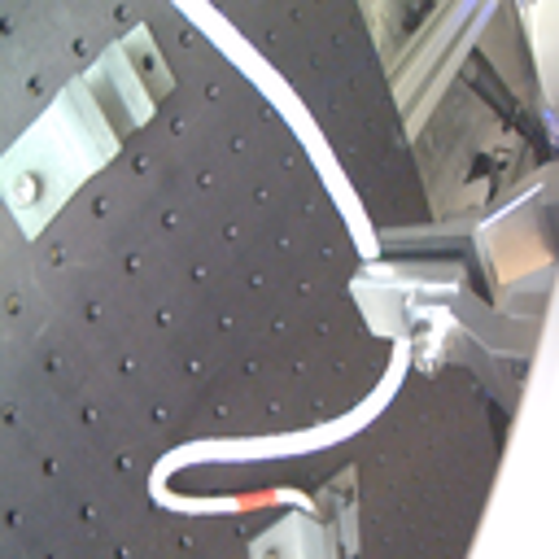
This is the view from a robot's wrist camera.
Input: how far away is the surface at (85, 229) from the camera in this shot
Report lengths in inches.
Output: It's 7.4 inches away.
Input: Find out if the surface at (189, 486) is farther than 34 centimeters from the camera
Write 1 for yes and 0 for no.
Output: 0
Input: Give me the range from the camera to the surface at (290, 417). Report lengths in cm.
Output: It's 26.6 centimeters away.
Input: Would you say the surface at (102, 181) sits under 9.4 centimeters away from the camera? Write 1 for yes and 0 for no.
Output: 0
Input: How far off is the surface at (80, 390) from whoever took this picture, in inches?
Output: Close to 7.4 inches.
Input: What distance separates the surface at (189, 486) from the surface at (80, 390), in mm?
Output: Roughly 69 millimeters in a straight line.
